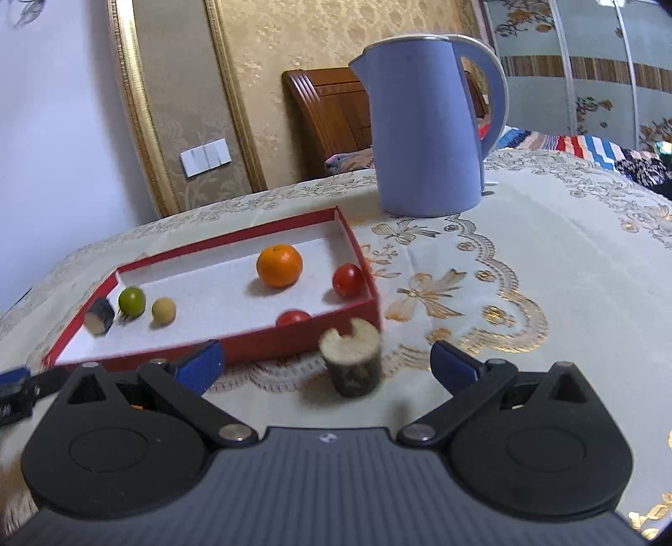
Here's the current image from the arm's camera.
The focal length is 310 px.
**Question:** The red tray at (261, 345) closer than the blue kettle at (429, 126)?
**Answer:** yes

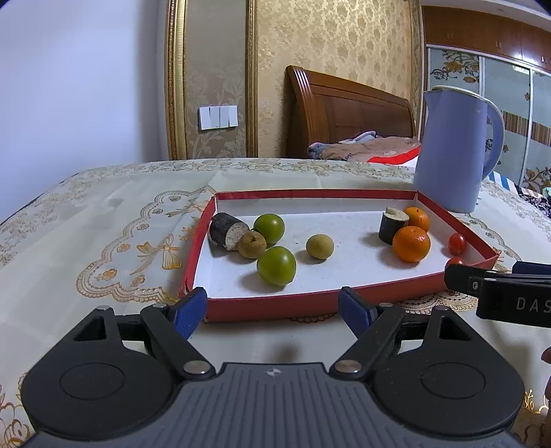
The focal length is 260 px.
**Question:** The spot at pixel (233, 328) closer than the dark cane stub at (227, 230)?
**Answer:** yes

